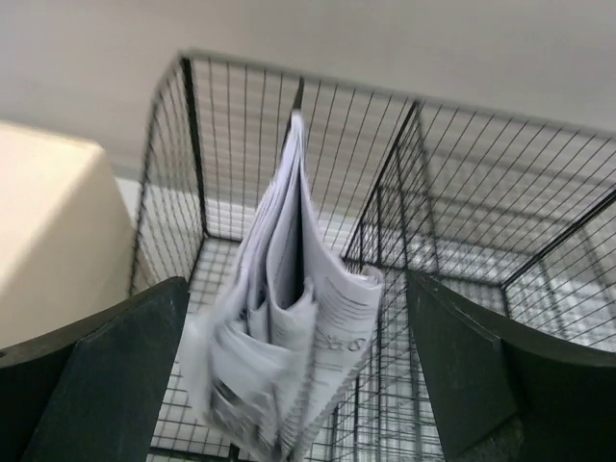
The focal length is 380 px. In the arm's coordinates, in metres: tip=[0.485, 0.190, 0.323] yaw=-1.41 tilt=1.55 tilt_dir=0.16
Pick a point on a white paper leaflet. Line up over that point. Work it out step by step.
White paper leaflet: at (270, 360)
Where the gripper would land: (286, 327)
Offset right in the picture: about -0.006 m
Offset up in the picture: about -0.012 m
Picture right, in the arm's axes = (cos(yaw), sin(yaw)) = (cos(-1.41), sin(-1.41)) = (0.160, -0.987)
Picture up, in the arm's axes = (-sin(yaw), cos(yaw)) = (0.987, 0.160)
Move = offset right * picture right + offset up * picture up = -0.006 * (0.160, -0.987) + (-0.012) * (0.987, 0.160) = (-0.013, 0.004) m
Target = tip + move = (0.485, 0.190) + (-0.013, 0.004) = (0.472, 0.194) m
Length of the move = sqrt((-0.013)^2 + 0.004^2) = 0.014 m
Lined up already (within 0.02 m)? 0.014 < 0.02, so yes
